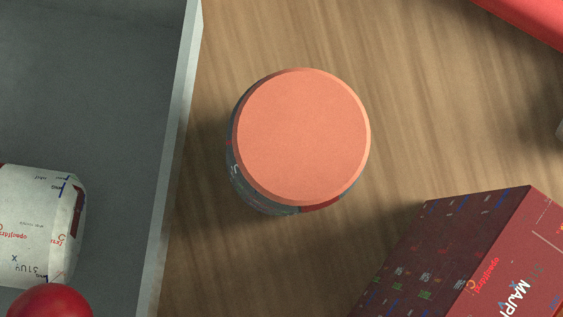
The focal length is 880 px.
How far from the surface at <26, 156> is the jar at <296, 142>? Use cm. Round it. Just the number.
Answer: 19
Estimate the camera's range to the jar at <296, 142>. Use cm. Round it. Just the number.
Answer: 37
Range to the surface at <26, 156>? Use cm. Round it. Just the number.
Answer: 49
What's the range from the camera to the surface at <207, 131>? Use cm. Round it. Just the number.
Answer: 50
